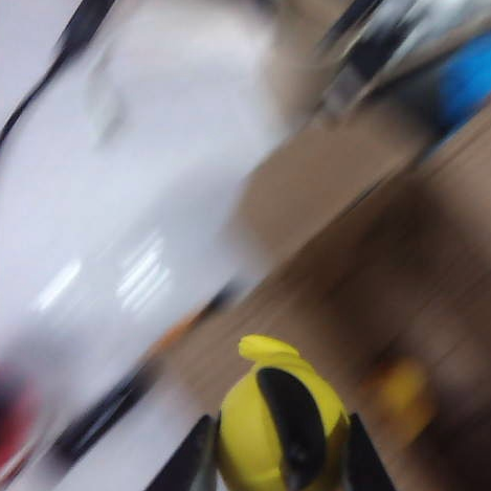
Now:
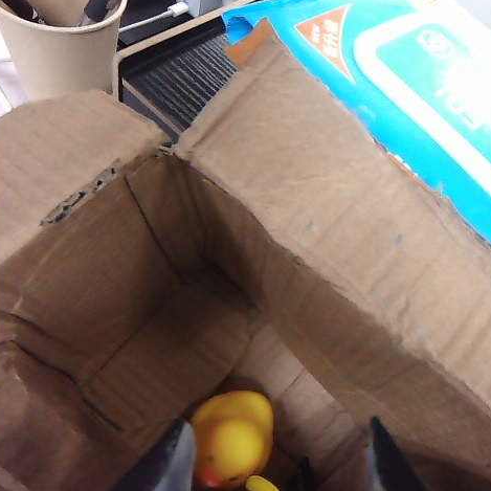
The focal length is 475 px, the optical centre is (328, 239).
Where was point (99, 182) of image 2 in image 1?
[360, 197]
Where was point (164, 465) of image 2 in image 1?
on the gripper
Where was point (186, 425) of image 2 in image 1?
on the gripper
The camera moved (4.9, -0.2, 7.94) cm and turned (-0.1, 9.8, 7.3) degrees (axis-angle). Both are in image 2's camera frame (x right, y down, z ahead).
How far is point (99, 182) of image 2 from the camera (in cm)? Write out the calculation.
Same point in image 1: (360, 197)
Lens distortion: small
With the camera's turn undone = (360, 197) rotated by (0.1, -9.8, -7.3) degrees = (273, 197)
Shift in x = 273 - 99 = 174 px
Pixels from centre = 273 - 328 = -55 px
Depth = (focal length × move right - pixels from centre × move ahead) / shift = (475 × 4.9 - (-55) × 7.94) / 174 = (2327.5 - (-436.7)) / 174 = 2764.2 / 174 = 15.9 cm
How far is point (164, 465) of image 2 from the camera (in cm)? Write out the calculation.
Same point in image 1: it moves with the camera, so can't triangulate
Estimated depth ≈ 7.9 cm
